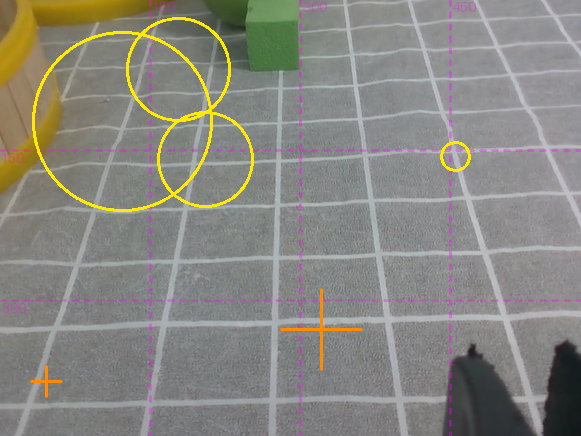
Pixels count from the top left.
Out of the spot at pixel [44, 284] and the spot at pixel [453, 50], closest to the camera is the spot at pixel [44, 284].
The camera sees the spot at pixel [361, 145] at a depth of 37.9 centimetres.
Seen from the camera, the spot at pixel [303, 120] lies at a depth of 40.3 centimetres.
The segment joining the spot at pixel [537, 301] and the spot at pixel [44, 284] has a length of 22.5 centimetres.
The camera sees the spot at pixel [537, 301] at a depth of 28.7 centimetres.
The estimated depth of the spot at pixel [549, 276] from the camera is 29.7 centimetres.
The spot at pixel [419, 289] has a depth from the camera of 29.5 centimetres.
